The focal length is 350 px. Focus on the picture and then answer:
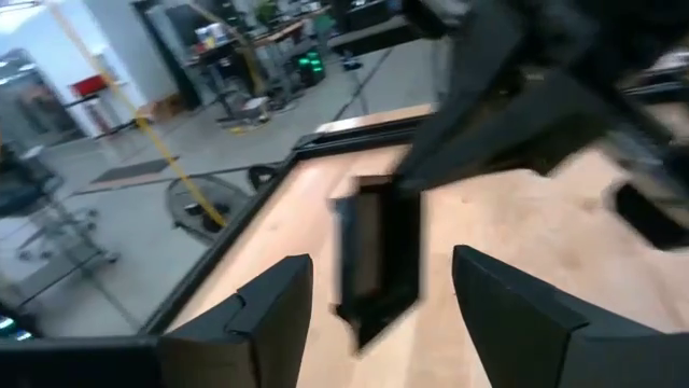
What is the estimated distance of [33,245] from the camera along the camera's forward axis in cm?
313.9

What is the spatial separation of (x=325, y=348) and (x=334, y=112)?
3.469 meters

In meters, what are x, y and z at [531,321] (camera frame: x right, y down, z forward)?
(0.035, 0.024, 0.066)

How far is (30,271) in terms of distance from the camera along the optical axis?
2827mm

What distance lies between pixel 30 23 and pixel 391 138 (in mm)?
6722

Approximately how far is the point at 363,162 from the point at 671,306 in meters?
0.443

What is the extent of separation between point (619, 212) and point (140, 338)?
194 millimetres

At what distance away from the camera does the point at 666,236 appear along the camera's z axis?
14.5 cm

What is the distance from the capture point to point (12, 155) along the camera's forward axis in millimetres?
2063

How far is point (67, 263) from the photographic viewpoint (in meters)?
2.501

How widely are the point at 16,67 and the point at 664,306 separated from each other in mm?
7006

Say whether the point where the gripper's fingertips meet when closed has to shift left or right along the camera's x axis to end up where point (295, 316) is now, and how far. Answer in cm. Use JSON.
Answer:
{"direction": "left", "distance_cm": 2.3}

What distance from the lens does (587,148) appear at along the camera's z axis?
14.5 cm

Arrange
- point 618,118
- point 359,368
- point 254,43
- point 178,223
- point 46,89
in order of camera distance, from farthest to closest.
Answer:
point 46,89 > point 254,43 > point 178,223 > point 359,368 > point 618,118

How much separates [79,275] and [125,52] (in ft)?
14.386

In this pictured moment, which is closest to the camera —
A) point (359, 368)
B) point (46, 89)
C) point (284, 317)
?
point (284, 317)

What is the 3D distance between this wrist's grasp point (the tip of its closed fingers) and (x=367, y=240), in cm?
3.7

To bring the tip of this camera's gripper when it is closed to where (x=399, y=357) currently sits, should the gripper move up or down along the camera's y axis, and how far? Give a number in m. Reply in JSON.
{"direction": "down", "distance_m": 0.115}

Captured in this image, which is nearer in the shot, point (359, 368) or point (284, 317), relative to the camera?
point (284, 317)

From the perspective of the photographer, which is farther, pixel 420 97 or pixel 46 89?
pixel 46 89

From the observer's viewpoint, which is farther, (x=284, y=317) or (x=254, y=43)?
(x=254, y=43)

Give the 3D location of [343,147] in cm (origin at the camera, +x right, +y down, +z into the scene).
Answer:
(-0.6, -9.6, 66.8)

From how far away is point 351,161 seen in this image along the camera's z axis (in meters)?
0.632

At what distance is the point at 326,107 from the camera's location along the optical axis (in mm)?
3861

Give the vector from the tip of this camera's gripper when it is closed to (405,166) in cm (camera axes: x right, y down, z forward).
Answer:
(1.5, -3.2, 4.2)

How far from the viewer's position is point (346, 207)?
0.468 feet

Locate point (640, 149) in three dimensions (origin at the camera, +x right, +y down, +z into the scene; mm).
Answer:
(112, -18, 132)
